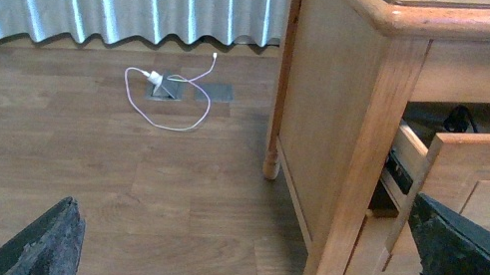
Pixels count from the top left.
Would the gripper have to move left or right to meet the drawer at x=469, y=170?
Right, no doubt.
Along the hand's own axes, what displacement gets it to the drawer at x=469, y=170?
Go 23.4 centimetres to the right, 13.9 centimetres down and 21.6 centimetres forward.
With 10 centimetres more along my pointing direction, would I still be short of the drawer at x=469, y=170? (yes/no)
yes
